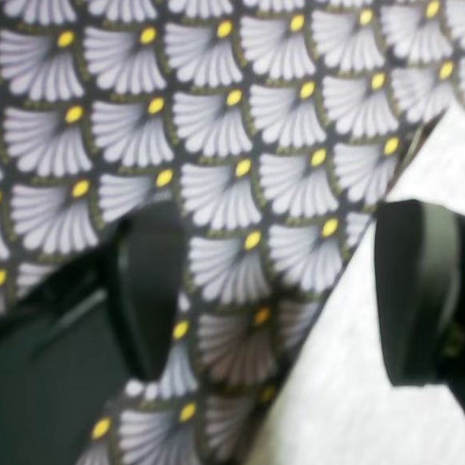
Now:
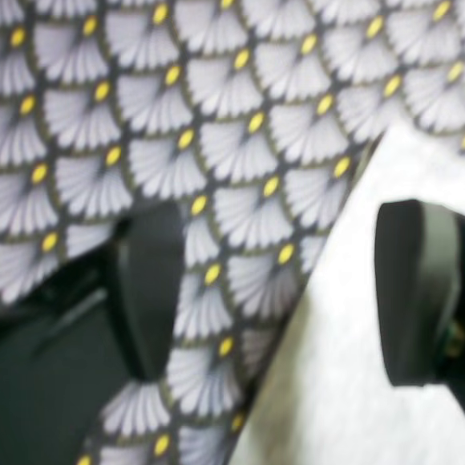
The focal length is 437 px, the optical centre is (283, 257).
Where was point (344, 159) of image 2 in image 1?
[394, 139]
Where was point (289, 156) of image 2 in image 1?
[340, 128]
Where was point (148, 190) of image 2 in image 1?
[191, 146]
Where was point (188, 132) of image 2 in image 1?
[238, 91]
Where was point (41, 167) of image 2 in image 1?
[74, 108]
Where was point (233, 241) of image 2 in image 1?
[277, 209]
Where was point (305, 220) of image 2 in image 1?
[352, 195]
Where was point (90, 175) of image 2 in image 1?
[130, 122]
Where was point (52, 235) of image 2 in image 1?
[81, 183]
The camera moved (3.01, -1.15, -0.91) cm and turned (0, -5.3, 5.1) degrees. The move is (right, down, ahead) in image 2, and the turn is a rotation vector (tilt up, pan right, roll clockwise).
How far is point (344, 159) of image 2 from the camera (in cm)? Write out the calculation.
Same point in image 1: (394, 139)
Lens distortion: small
Corrected for the turn = (394, 139) rotated by (0, 5.3, -5.1) degrees = (427, 124)
Shift in x = 427 - 344 = 83 px
Pixels from centre = 427 - 283 = 144 px
Depth = (focal length * move right - pixels from centre * move ahead) / shift = (437 * 3.01 - 144 * (-0.91)) / 83 = (1315.37 - (-131.04)) / 83 = 1446.41 / 83 = 17.4 cm
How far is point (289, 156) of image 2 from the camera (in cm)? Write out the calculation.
Same point in image 1: (340, 128)
Lens distortion: small
Corrected for the turn = (340, 128) rotated by (0, 5.3, -5.1) degrees = (370, 120)
Shift in x = 370 - 289 = 81 px
Pixels from centre = 370 - 283 = 87 px
Depth = (focal length * move right - pixels from centre * move ahead) / shift = (437 * 3.01 - 87 * (-0.91)) / 81 = (1315.37 - (-79.17)) / 81 = 1394.54 / 81 = 17.2 cm
